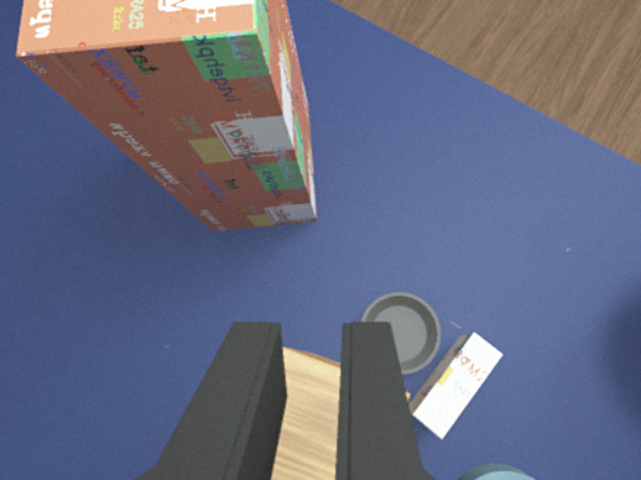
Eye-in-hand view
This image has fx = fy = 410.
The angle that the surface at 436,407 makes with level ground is 0°.
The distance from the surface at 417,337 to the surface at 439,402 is 5.3 centimeters.
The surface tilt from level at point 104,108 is 90°.
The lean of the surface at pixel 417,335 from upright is 90°.
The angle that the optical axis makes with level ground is 72°.
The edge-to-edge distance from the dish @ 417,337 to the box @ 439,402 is 0.6 centimeters.
